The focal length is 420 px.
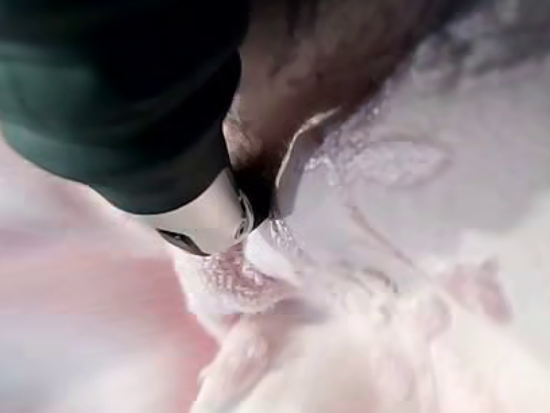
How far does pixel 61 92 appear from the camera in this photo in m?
0.06

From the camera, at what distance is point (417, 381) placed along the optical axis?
0.14 meters

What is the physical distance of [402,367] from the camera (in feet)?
0.44

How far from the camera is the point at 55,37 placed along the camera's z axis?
5.2 centimetres

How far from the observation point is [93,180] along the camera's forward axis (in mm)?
71

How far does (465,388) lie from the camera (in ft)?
0.44

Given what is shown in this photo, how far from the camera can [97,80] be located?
0.183 feet

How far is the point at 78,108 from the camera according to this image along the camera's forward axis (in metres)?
0.06

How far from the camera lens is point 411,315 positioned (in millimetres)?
133
